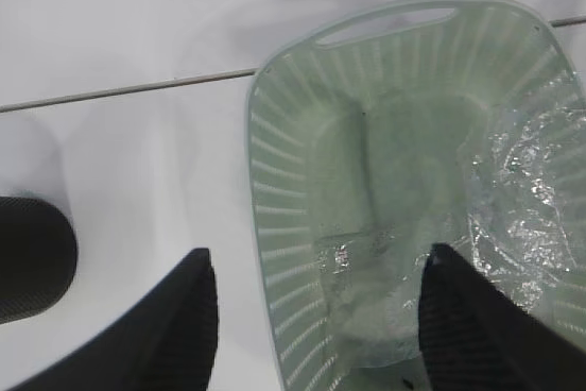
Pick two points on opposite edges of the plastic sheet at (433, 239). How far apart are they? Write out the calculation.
Real size ~ 14.3 cm
Opposite edges: (321, 272), (566, 202)
Size in pixels = sqrt((566 - 321)**2 + (272 - 202)**2) = 255 px
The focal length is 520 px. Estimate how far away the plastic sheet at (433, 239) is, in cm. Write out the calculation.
Distance from the camera = focal length * real size / size in pixels = 520 * 14.3 / 255 = 29.2 cm
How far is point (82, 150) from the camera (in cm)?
35.5
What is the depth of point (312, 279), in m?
0.307
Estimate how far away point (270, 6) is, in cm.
34.8
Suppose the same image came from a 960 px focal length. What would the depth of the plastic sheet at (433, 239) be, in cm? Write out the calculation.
Distance from the camera = focal length * real size / size in pixels = 960 * 14.3 / 255 = 53.8 cm
